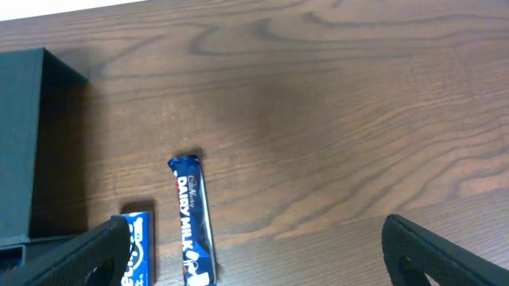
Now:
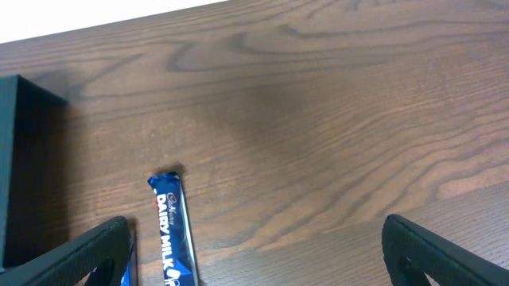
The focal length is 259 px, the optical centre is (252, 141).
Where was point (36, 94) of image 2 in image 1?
[59, 69]
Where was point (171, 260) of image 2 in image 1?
[190, 241]
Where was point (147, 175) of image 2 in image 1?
[166, 157]
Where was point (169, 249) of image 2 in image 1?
[188, 230]
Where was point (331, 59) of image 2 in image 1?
[355, 49]
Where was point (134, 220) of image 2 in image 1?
[152, 201]
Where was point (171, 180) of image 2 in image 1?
[191, 163]
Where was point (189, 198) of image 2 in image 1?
[208, 182]
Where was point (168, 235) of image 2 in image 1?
[188, 217]
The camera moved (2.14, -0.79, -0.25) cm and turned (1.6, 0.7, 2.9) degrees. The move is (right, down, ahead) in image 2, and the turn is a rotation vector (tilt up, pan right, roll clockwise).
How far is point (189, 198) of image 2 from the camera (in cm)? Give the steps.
In image 1: (208, 182)
Lens distortion: small
With the camera's turn undone = (208, 182) rotated by (-1.6, -0.7, -2.9) degrees = (207, 192)
Parallax in x = 207 − 189 = 18 px
Pixels from centre = 207 − 252 = -45 px
Depth = (focal length × move right − pixels from centre × move ahead) / parallax = (259 × 2.14 − (-45) × (-0.25)) / 18 = (554.26 − 11.25) / 18 = 543.01 / 18 = 30.2 cm
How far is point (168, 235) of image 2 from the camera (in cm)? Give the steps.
In image 1: (188, 217)
Lens distortion: small
With the camera's turn undone = (188, 217) rotated by (-1.6, -0.7, -2.9) degrees = (188, 228)
Parallax in x = 188 − 168 = 20 px
Pixels from centre = 188 − 252 = -64 px
Depth = (focal length × move right − pixels from centre × move ahead) / parallax = (259 × 2.14 − (-64) × (-0.25)) / 20 = (554.26 − 16) / 20 = 538.26 / 20 = 26.9 cm
